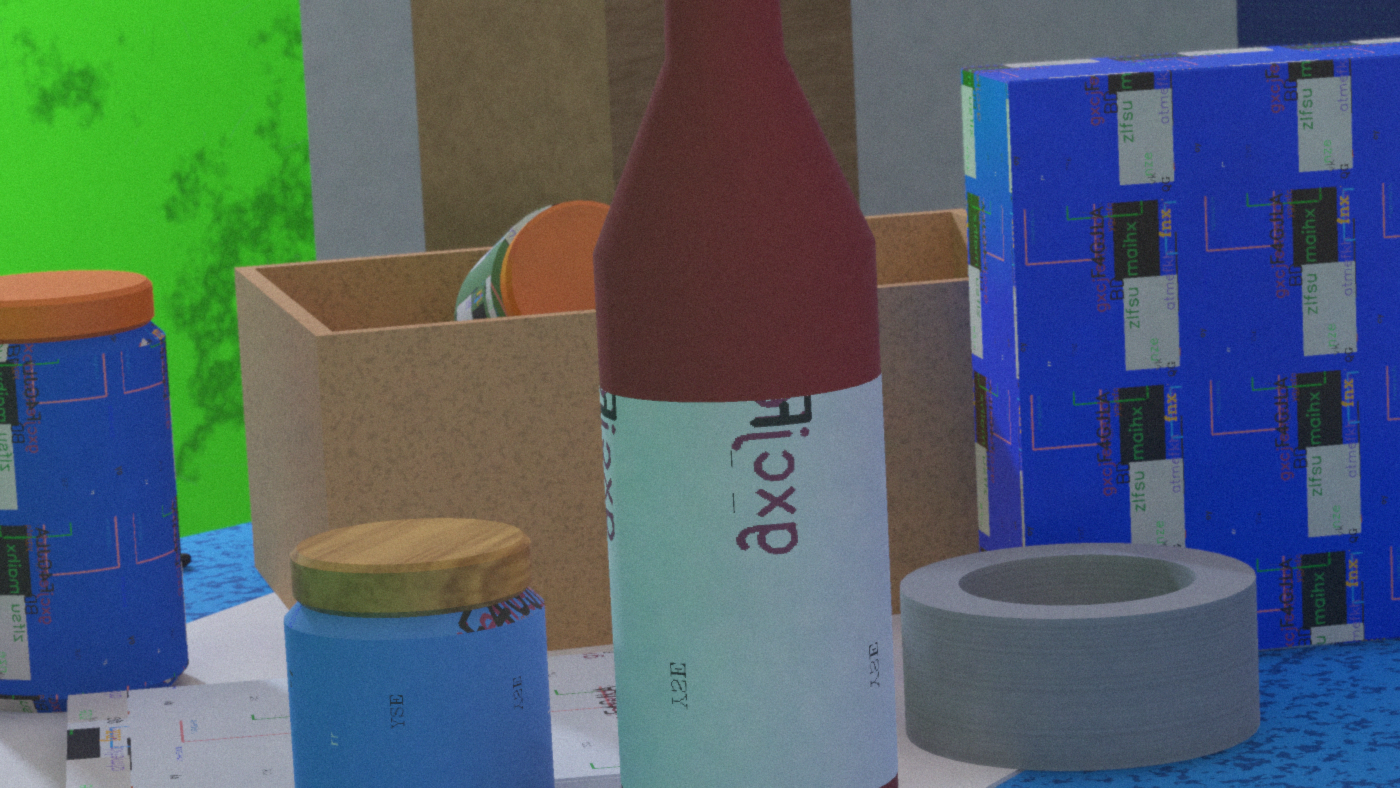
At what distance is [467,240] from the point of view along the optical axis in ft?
14.509

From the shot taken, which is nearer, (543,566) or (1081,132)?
(1081,132)

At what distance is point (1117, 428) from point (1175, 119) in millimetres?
106

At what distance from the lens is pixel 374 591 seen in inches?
44.84

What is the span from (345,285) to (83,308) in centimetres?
24.6

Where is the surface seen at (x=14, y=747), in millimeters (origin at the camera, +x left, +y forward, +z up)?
(227, 1379, -117)

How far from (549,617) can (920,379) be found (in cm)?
15.9

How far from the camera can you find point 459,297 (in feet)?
5.274

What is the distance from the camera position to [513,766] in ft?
3.789

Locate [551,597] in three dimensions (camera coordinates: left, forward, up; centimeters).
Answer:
(5.3, 147.9, -7.2)

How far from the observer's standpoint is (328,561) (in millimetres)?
1147

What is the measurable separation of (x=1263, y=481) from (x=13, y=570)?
0.426 meters

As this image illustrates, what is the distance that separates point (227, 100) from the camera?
299.4 centimetres

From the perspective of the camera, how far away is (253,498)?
1.640 m

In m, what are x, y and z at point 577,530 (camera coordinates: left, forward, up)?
(0.043, 1.477, -0.048)

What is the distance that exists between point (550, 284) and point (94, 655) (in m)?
0.220

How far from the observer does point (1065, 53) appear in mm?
6049

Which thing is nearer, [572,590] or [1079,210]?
[1079,210]

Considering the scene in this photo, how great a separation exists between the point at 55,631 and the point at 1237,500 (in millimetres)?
404

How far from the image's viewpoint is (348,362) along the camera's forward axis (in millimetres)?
1448
